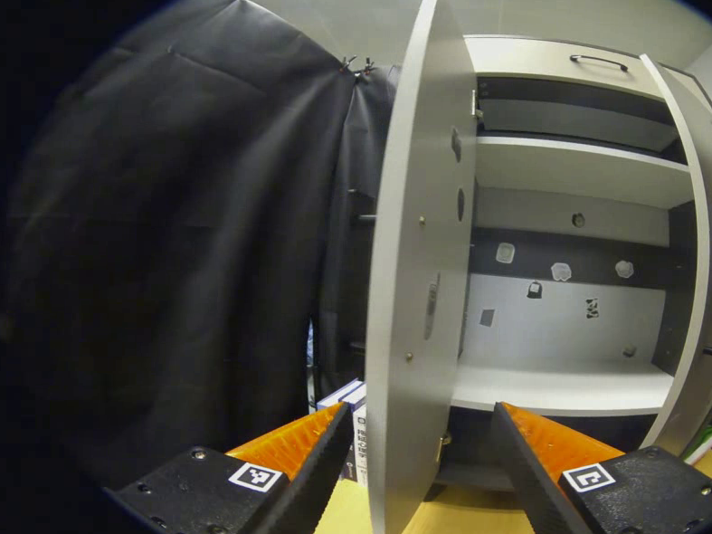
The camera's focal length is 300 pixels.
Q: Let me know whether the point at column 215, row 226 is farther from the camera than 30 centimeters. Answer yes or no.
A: yes
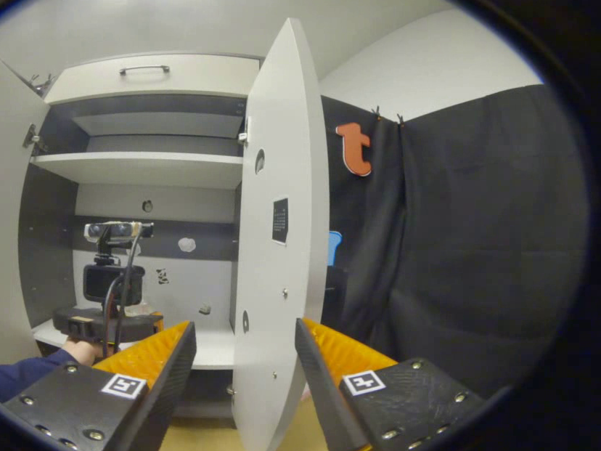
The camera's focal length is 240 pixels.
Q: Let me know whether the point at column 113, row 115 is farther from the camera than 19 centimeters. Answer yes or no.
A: yes
